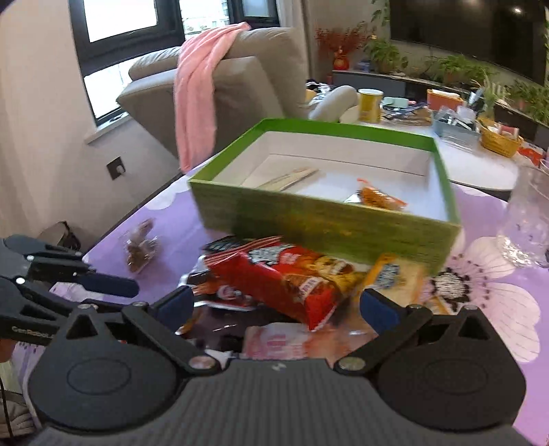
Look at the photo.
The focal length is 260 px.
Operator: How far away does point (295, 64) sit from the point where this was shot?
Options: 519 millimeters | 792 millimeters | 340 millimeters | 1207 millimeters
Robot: 519 millimeters
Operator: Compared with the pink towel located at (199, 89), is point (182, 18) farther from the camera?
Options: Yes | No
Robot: Yes
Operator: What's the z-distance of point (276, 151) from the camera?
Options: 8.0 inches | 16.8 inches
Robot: 16.8 inches
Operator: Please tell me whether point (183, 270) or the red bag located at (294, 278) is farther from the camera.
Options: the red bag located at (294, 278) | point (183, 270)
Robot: point (183, 270)
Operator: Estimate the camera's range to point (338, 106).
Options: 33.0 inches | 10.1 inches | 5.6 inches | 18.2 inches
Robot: 33.0 inches
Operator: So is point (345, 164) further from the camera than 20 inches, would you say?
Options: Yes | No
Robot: No
